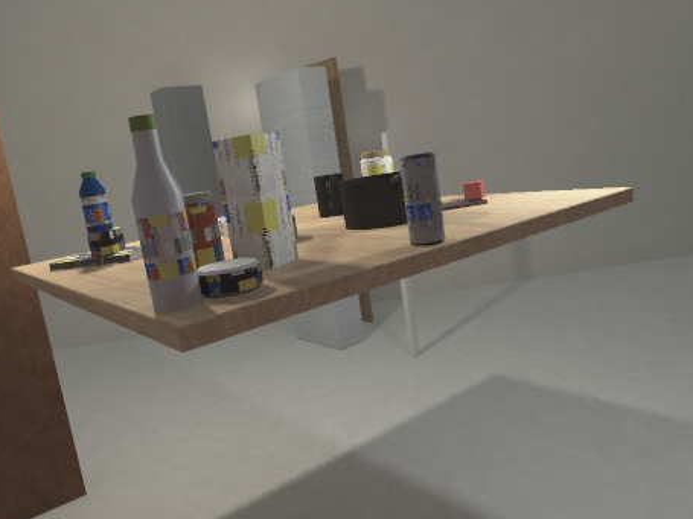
more distant of the pot near (x=373, y=201) / the can near (x=230, y=277): The pot
depth margin the spot at pixel (x=328, y=472) over the spot at pixel (x=172, y=270): 125.5cm
distance camera to the box near (x=256, y=198): 86.8cm
Euclidean distance the box near (x=256, y=198) to the pot near (x=373, y=201): 33.0cm
the spot at pixel (x=407, y=300) z-depth: 283.0cm
the spot at pixel (x=402, y=230) distance from viewpoint: 108.1cm
the spot at pixel (x=457, y=222) depth from viewpoint: 107.5cm
the spot at pixel (x=178, y=251) depth: 69.4cm
